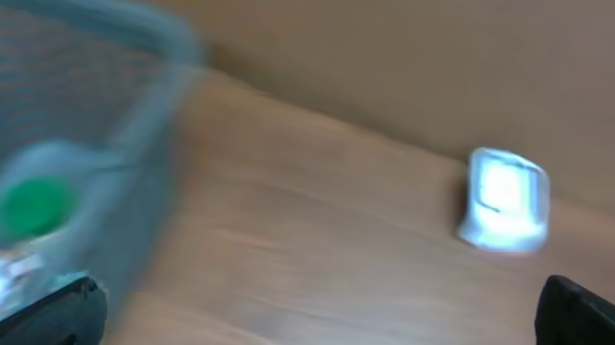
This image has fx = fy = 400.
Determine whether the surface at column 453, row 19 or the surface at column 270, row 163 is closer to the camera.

the surface at column 453, row 19

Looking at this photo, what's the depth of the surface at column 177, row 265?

53.3 centimetres

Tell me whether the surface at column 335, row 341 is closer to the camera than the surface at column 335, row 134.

yes

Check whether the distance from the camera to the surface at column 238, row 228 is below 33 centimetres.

no

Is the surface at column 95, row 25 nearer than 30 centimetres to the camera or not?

no

